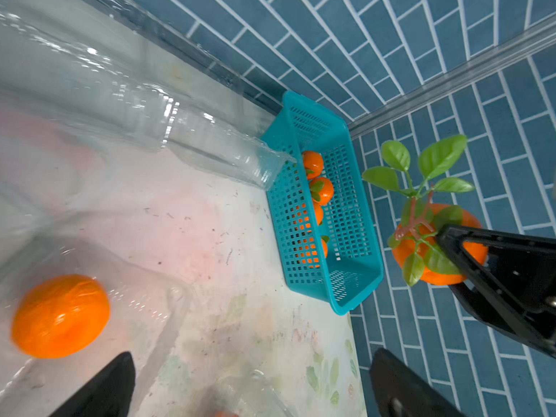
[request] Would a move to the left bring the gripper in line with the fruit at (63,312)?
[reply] yep
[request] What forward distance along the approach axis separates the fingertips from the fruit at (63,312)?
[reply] Approx. 6.7 centimetres.
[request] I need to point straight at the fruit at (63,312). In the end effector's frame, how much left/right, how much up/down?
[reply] Left by 14.2 centimetres, then down by 5.4 centimetres.
